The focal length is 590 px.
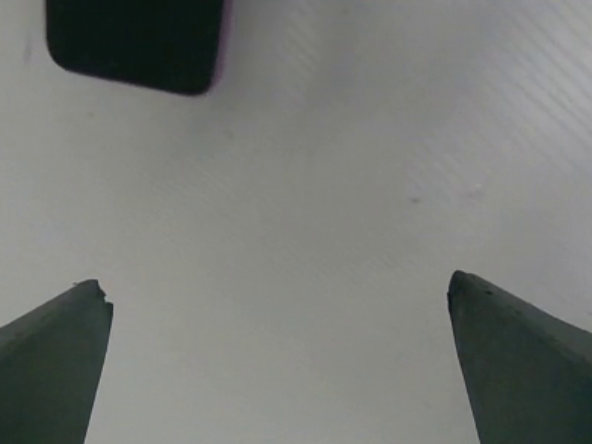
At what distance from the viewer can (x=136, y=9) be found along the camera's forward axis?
22.4cm

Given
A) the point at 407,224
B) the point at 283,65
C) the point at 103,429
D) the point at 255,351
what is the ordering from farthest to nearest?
the point at 103,429, the point at 255,351, the point at 407,224, the point at 283,65

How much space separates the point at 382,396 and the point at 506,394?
0.205 meters

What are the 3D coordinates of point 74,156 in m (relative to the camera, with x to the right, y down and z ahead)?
(-0.101, -0.030, 0.266)

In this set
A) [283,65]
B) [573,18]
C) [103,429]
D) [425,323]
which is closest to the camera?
[573,18]

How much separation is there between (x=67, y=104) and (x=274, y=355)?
0.520 feet

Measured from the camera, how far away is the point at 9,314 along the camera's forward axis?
323 millimetres

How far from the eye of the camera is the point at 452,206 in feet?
0.815

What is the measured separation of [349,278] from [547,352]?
181mm

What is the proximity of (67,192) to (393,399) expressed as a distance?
0.195 metres

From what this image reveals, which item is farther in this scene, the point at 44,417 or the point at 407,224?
the point at 407,224

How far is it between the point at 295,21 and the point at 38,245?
0.569 ft

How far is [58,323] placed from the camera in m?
0.115

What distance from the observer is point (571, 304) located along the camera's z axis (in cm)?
26.3

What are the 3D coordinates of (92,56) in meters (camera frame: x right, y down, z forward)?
(-0.082, -0.067, 0.235)

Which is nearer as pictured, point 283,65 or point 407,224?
point 283,65

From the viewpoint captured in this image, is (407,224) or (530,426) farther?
(407,224)

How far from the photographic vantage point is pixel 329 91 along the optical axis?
23.2 centimetres

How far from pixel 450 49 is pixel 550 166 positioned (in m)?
0.062

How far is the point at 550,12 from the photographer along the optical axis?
20.5 centimetres

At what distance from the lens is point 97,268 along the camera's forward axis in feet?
0.972

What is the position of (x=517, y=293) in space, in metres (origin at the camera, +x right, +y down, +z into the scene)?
(0.099, 0.032, 0.265)

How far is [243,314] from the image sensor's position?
29.7 cm
